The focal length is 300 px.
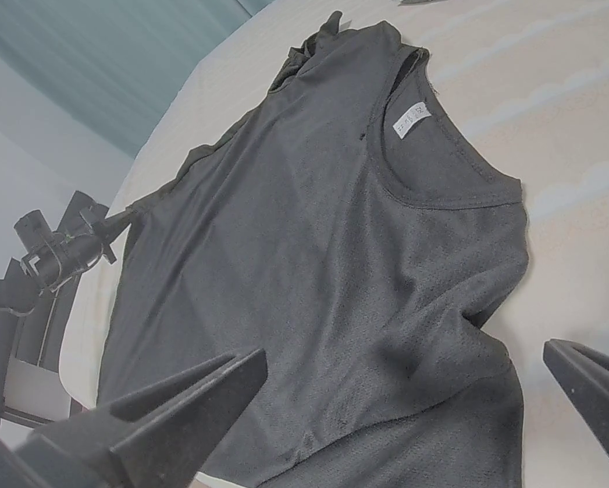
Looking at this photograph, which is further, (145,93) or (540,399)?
(145,93)

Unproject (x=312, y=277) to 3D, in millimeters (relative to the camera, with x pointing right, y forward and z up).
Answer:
(5, 212, -23)

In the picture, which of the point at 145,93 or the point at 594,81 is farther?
the point at 145,93

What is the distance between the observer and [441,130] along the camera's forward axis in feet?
0.610

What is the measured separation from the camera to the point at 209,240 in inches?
13.34

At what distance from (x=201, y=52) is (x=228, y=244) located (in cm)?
176.8

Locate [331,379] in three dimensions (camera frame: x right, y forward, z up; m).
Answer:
(0.013, 0.170, -0.078)

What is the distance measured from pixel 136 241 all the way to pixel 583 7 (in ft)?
2.356

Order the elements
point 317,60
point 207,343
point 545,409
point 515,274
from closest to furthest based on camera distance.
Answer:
point 545,409
point 515,274
point 207,343
point 317,60

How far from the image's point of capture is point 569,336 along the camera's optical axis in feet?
0.313

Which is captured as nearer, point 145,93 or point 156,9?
point 156,9

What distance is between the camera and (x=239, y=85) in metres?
0.588

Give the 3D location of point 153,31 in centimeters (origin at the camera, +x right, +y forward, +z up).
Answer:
(-96.6, 148.9, 116.0)

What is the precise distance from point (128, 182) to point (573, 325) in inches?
45.65

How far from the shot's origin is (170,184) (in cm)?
53.2

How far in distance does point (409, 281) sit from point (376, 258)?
1.20 inches

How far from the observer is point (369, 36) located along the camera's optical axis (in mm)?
285

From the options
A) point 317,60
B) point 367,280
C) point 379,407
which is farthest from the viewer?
point 317,60

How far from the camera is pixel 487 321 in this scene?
0.125 m

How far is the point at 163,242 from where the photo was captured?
1.441ft

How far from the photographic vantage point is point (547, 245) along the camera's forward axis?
0.115 m

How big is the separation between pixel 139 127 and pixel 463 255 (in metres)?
2.657

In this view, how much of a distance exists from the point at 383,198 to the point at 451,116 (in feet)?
0.267
